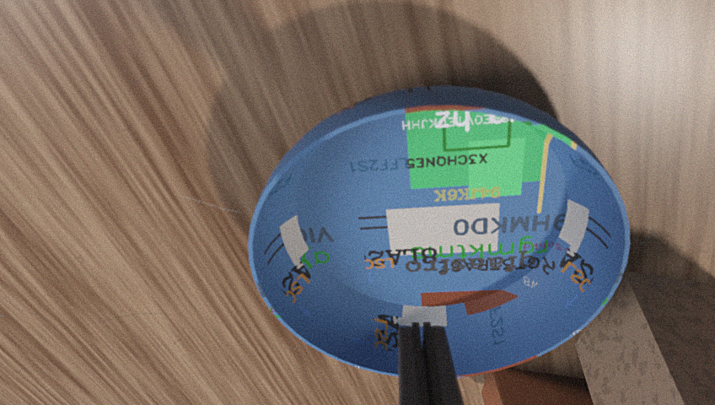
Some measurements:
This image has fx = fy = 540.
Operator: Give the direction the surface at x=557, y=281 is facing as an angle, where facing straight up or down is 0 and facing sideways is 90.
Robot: Around 58 deg
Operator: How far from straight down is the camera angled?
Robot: Around 39 deg
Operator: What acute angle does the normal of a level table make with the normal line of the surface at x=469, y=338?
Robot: Around 70 deg
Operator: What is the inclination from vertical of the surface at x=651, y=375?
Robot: Around 0 deg
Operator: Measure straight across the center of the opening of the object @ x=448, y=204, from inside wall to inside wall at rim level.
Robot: Around 11 centimeters
